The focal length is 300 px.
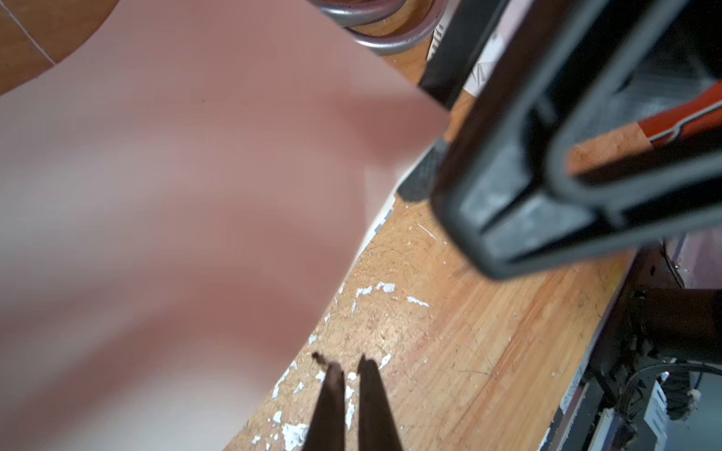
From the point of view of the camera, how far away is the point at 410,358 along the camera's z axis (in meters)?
0.222

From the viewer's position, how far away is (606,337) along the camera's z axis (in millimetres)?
320

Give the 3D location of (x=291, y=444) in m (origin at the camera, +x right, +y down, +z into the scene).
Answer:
(-0.040, 0.115, 0.177)

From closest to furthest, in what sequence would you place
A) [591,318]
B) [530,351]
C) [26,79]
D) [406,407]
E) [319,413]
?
[319,413], [26,79], [406,407], [530,351], [591,318]

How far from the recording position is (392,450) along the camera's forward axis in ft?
0.217

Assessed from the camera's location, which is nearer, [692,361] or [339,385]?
[339,385]

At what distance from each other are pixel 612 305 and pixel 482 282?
0.590 ft

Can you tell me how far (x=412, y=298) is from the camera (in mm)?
230

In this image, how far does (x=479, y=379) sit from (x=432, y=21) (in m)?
0.274

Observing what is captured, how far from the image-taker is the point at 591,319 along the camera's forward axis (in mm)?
322

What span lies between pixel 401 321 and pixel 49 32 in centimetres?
26.8

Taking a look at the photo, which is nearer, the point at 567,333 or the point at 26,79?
the point at 26,79

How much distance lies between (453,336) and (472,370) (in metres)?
0.028

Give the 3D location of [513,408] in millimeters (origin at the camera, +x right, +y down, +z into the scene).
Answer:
(117, 133, 257)

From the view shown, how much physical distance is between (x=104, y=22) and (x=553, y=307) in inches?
15.74

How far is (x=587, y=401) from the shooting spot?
301 mm

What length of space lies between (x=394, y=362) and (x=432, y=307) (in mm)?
48

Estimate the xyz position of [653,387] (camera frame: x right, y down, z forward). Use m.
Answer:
(0.287, 0.149, 0.334)

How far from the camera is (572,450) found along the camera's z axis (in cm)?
28.1

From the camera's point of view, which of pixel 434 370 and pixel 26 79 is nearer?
pixel 26 79

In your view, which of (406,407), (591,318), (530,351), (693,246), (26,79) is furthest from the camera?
(693,246)

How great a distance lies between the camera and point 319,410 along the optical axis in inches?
2.98

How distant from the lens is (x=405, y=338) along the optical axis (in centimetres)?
22.2
